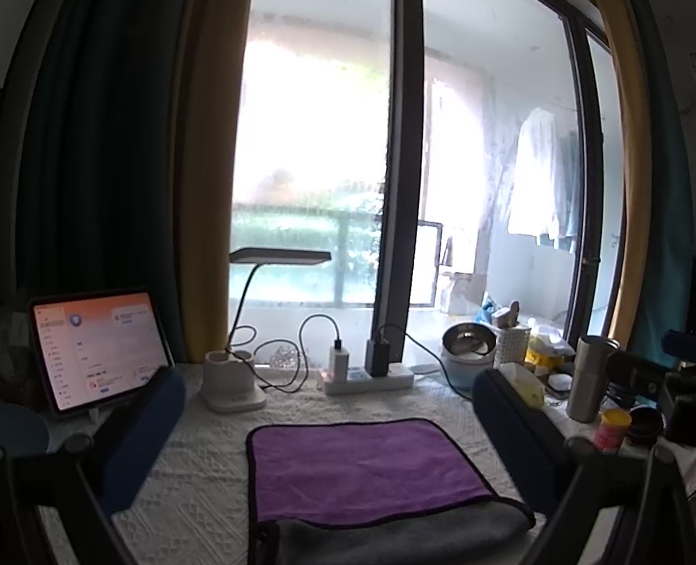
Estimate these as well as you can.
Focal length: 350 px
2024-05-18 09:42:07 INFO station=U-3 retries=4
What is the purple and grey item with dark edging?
A partly folded cloth
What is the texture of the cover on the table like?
It is whitish with a raised, woven-looking pattern.
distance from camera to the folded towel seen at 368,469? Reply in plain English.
Looking through the camera, the folded towel seen at 368,469 is about 40.4 cm away.
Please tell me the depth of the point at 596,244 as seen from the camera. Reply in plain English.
Along the camera's viewing axis, the point at 596,244 is 107.1 cm out.
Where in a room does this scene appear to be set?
At a table by a large window
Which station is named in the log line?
U-3
